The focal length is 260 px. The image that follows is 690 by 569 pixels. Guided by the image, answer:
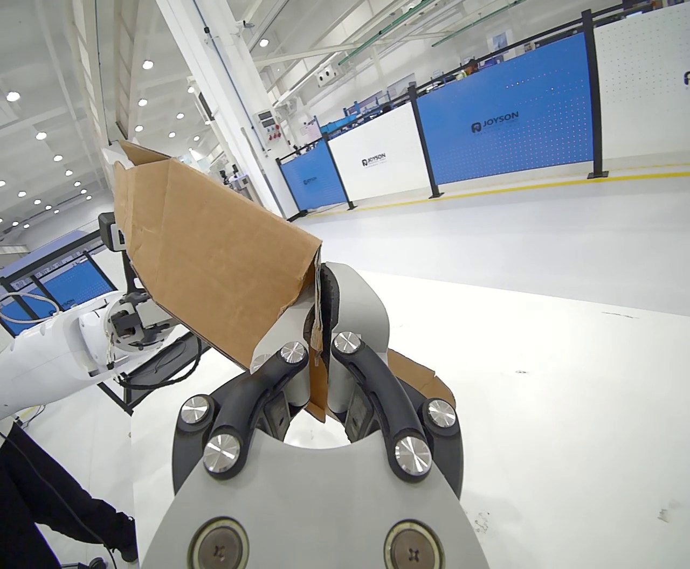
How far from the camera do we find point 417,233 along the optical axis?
2.416 m

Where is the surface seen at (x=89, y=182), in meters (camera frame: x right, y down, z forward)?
(-4.756, -1.919, 5.004)

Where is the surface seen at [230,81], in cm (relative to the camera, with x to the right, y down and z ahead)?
(-108.0, -220.3, 279.8)

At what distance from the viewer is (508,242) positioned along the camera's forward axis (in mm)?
1699

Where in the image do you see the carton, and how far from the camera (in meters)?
[216, 264], 0.114 meters

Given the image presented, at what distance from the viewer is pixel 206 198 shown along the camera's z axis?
11.2 centimetres

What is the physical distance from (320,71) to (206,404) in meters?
5.697

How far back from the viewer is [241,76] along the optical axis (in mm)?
2811

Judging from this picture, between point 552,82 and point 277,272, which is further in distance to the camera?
point 552,82

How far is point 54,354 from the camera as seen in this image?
0.304 meters

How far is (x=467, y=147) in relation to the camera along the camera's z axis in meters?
2.412

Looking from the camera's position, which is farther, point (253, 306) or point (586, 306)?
point (586, 306)

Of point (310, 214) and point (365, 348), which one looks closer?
point (365, 348)

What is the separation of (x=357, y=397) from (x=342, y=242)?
2.936 metres

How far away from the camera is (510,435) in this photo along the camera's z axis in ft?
0.771

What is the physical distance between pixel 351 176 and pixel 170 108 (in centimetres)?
406.0

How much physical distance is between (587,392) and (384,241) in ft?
7.781

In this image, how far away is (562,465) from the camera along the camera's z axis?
0.647ft
